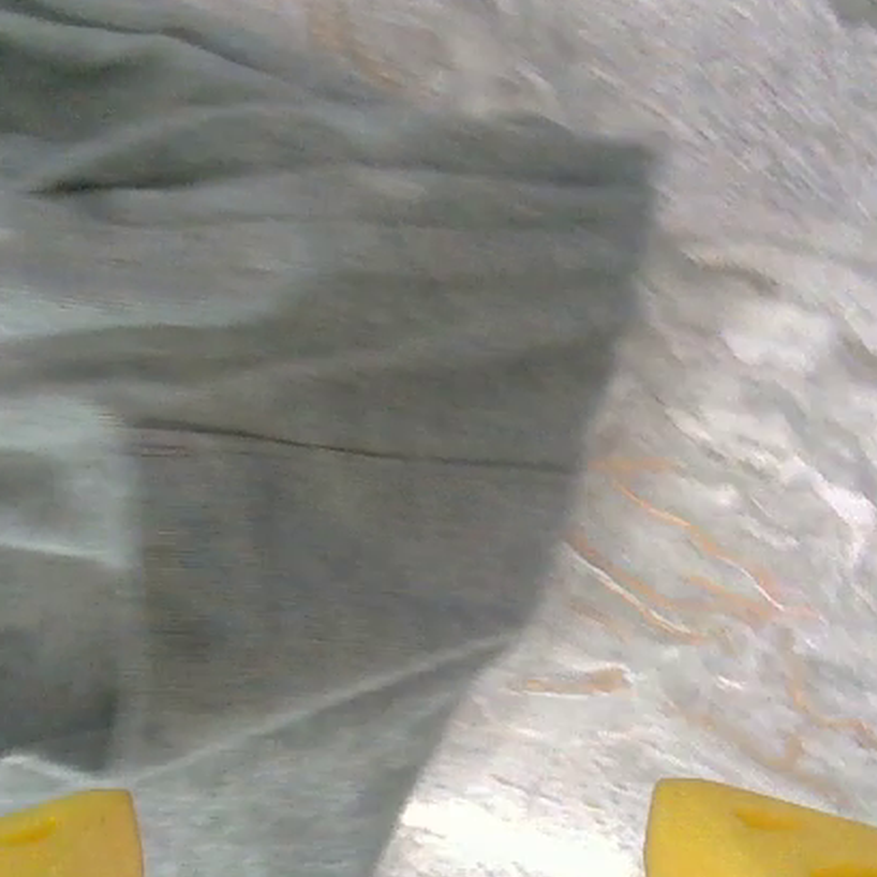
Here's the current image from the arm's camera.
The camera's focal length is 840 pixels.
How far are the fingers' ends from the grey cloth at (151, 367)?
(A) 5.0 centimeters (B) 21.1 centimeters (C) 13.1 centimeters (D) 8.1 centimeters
D
